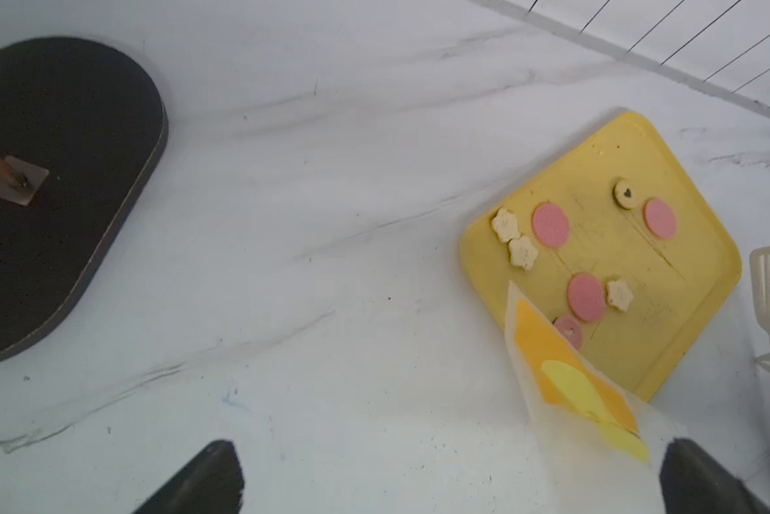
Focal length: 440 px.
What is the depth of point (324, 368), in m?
0.32
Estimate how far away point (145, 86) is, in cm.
31.7
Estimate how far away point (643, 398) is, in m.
0.42
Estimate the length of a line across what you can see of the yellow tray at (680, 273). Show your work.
Actual size ≈ 22.4 cm
Edges: (539, 174), (677, 364)
Size in pixels = √((677 − 539)² + (364 − 174)²) = 235 px
